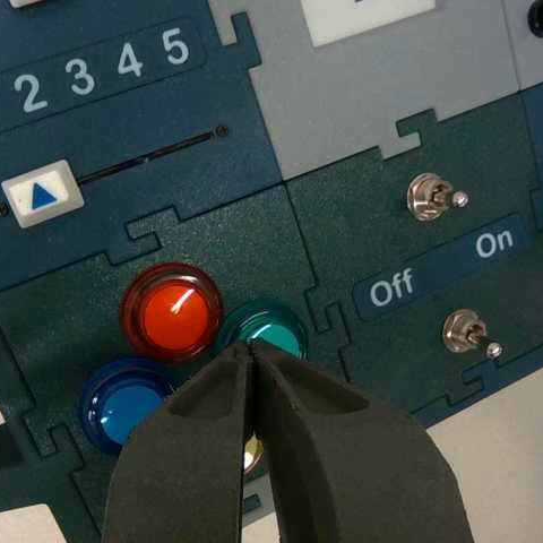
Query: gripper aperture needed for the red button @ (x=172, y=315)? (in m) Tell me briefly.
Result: The real-world width of the red button @ (x=172, y=315) is close to 0.032 metres.
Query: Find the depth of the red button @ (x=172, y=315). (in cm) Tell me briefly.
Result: The z-distance from the camera to the red button @ (x=172, y=315) is 14.9 centimetres.
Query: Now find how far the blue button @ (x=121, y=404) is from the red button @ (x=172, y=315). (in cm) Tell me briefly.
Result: Measured in 3D, the distance from the red button @ (x=172, y=315) to the blue button @ (x=121, y=404) is 3.1 centimetres.
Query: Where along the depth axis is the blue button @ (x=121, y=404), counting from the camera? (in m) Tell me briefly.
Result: The estimated depth of the blue button @ (x=121, y=404) from the camera is 0.149 metres.
